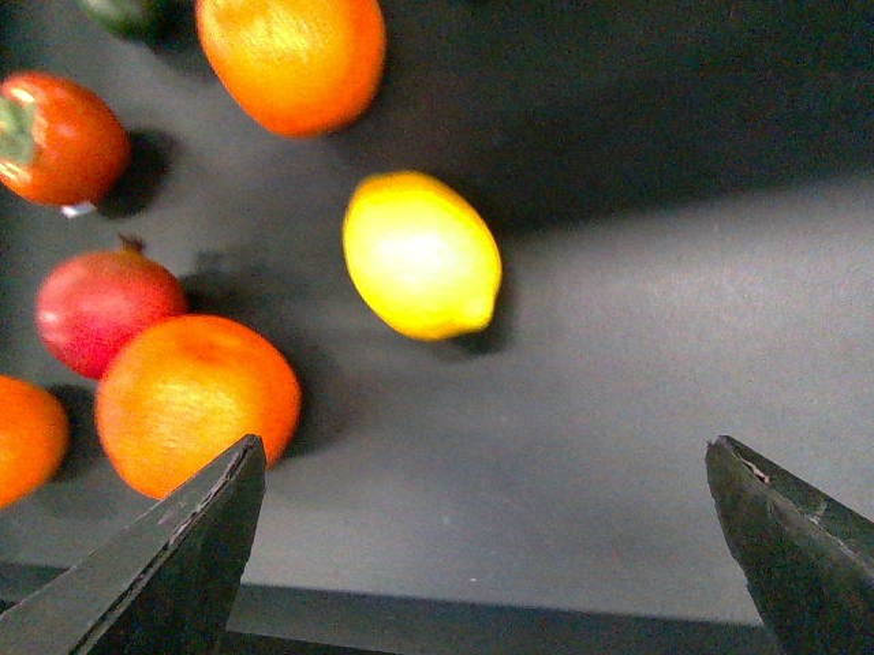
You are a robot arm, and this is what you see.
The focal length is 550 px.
From the fingertips, the nearer of the dark red fruit near column 108, row 307 and the red pepper near column 55, row 137 is the dark red fruit.
Distance from the fingertips to the lemon near column 421, row 254: 135 mm.
